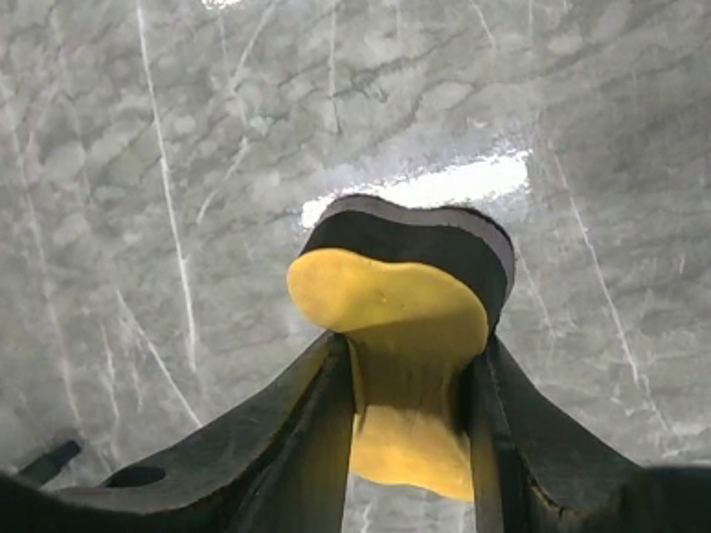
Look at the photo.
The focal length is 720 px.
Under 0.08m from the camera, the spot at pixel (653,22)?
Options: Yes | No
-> No
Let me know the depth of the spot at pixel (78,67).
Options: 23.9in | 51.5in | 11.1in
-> 11.1in
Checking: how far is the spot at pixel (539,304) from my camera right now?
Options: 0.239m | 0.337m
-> 0.239m
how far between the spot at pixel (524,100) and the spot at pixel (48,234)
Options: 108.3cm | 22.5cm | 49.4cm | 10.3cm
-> 22.5cm
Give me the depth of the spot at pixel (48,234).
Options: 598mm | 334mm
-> 334mm
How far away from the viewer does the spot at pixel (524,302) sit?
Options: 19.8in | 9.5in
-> 9.5in
